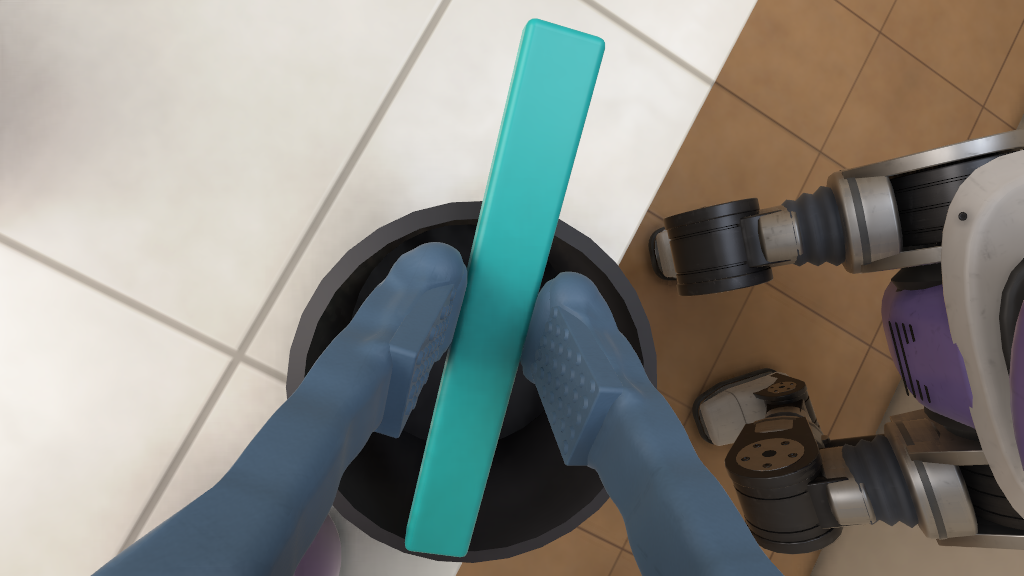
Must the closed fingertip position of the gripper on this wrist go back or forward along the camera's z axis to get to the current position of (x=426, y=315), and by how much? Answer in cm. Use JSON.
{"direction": "back", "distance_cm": 3.0}

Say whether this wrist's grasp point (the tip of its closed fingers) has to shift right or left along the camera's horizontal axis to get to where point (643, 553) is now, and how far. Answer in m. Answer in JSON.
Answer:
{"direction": "right", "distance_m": 0.026}

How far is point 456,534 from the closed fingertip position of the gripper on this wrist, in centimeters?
6.5

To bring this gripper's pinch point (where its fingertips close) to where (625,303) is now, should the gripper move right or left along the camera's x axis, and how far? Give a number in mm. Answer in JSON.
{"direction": "right", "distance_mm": 38}

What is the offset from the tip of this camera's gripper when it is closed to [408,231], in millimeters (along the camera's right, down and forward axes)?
(-24, -21, 12)

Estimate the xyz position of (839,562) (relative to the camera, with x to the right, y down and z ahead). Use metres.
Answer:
(0.650, 0.544, 1.055)

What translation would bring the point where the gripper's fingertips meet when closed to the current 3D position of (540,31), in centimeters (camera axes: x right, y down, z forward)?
(1.0, -5.9, -2.3)

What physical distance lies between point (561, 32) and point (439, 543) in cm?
13.3

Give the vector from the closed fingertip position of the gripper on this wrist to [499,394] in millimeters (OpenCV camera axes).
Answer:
(1, 22, 0)

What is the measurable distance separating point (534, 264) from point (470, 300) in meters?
0.018

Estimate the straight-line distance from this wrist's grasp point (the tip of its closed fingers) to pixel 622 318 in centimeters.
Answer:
5.3

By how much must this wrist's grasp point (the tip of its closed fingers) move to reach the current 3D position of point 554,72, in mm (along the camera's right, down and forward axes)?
(14, -52, -21)

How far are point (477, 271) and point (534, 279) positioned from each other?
0.55 inches

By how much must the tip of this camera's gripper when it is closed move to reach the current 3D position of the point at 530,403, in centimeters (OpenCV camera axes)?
(1.3, 4.7, 10.3)

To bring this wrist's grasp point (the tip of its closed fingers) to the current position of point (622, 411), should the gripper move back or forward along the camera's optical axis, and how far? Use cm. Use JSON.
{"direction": "back", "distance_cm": 3.5}

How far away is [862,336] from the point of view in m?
1.123

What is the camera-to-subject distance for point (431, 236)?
0.737 feet

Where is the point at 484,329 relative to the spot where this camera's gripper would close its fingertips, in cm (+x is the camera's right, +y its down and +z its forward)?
(-0.2, 0.5, -0.5)

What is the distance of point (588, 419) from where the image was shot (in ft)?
0.340

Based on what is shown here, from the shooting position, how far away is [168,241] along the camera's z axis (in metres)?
0.222
